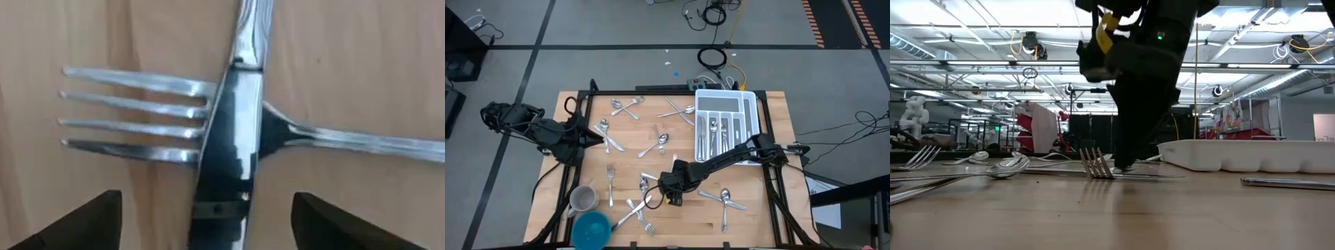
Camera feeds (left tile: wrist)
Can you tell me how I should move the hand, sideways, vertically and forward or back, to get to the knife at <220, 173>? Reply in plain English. 0.004 meters to the right, 0.005 meters up and 0.011 meters forward from the fingertips.
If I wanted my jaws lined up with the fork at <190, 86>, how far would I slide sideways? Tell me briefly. Maybe 0.006 meters to the left.
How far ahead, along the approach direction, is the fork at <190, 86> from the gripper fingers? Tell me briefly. 0.021 meters ahead.
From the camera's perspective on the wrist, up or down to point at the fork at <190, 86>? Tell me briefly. Needs to go up.
